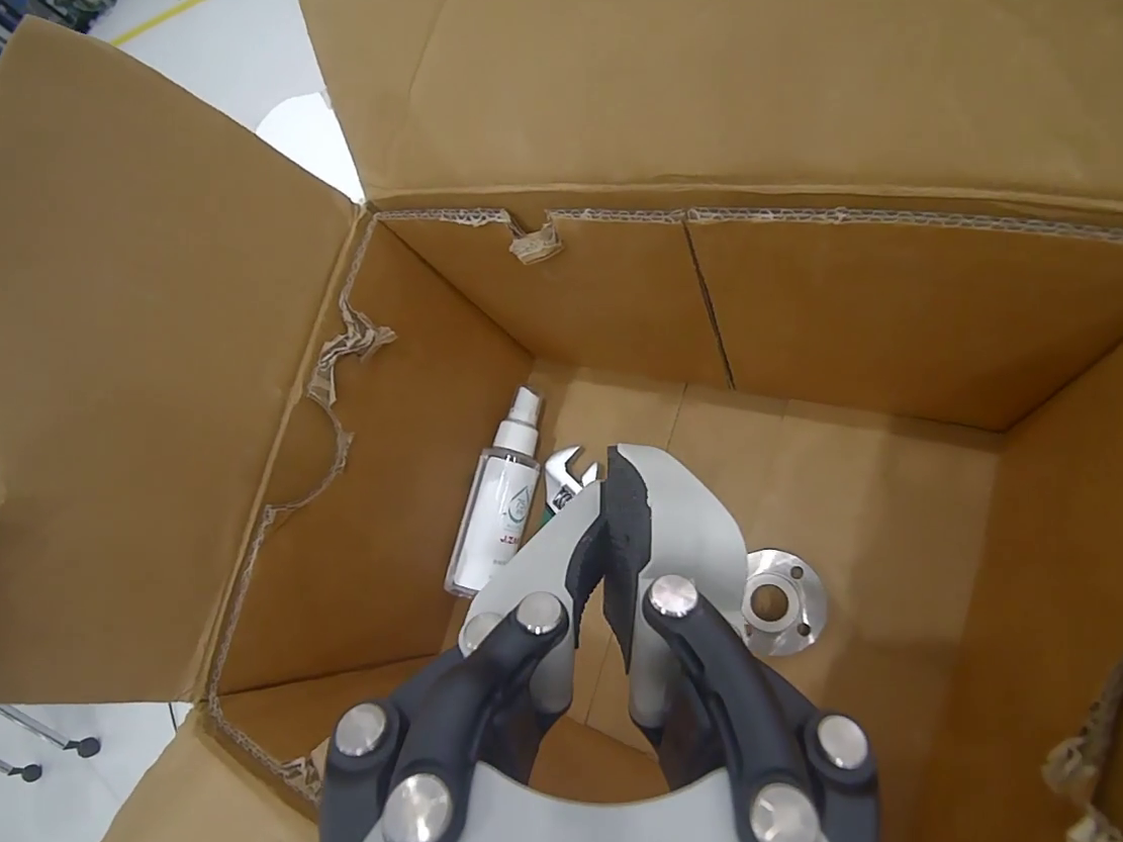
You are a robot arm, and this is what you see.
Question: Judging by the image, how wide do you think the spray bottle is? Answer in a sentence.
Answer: The span of the spray bottle from edge to edge is 3.8 cm.

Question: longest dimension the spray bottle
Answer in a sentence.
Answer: The real-world length of the spray bottle comes to approximately 13.3 cm.

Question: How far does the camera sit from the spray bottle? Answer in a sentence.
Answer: The range from the camera to the spray bottle is 29.0 cm.

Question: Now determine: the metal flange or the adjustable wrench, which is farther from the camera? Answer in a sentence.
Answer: Of the two, the metal flange and the adjustable wrench, the farther is the adjustable wrench.

